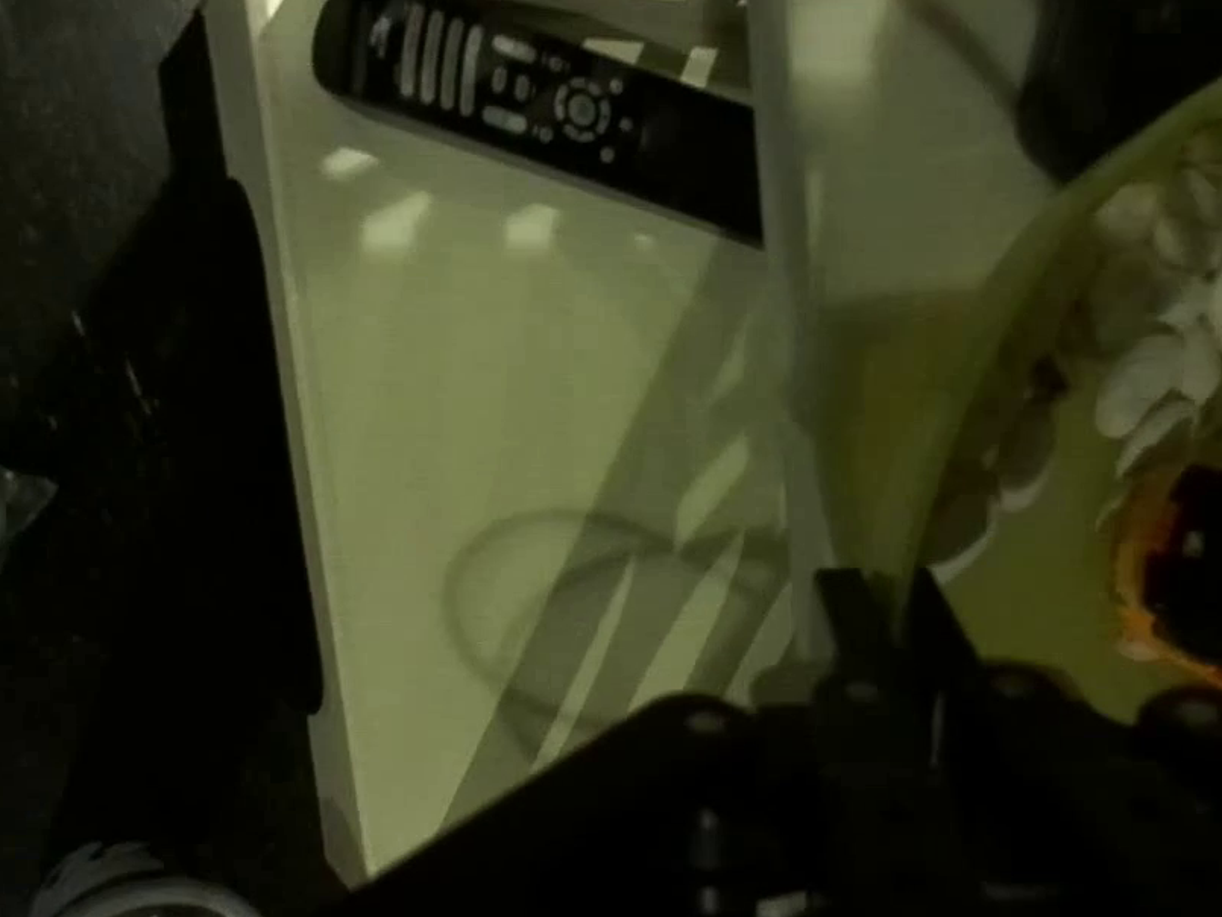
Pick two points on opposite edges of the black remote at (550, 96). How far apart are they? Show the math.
True size ≈ 5.5 cm
Endpoints: (529, 159), (569, 44)
Size in the image = √((569 − 529)² + (159 − 44)²) = 122 px
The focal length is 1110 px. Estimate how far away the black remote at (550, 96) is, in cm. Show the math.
Distance = focal length × true size / size in the image = 1110 × 5.5 / 122 = 50.0 cm
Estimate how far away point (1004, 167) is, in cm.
20.5
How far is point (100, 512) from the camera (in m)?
0.519
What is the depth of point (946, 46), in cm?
20.5
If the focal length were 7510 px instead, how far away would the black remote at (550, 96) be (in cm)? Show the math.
Distance = focal length × true size / size in the image = 7510 × 5.5 / 122 = 338.6 cm
